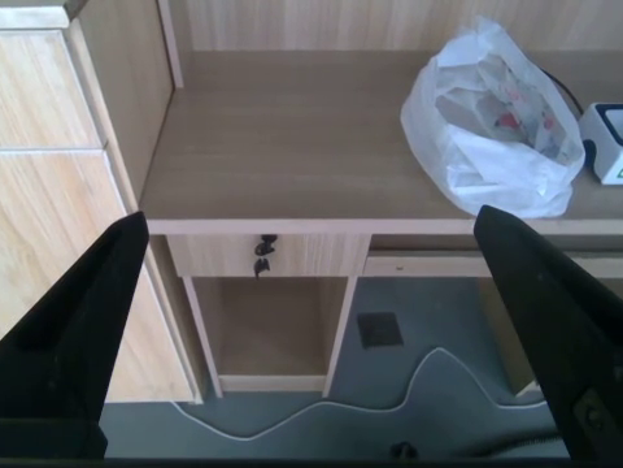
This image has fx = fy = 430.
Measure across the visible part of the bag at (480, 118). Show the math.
Real size ≈ 28.0 cm
Edges: (428, 62), (565, 210)
Apparent size = sqrt((565 - 428)^2 + (210 - 62)^2) = 202 px
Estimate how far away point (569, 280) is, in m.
0.092
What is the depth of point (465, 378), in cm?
109.3
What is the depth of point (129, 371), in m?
0.865
